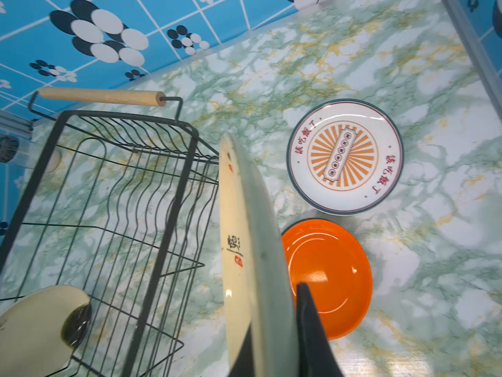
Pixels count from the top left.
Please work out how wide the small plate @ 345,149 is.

I'd say 18cm.

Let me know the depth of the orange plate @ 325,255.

35cm.

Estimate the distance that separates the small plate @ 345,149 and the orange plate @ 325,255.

It comes to 16cm.

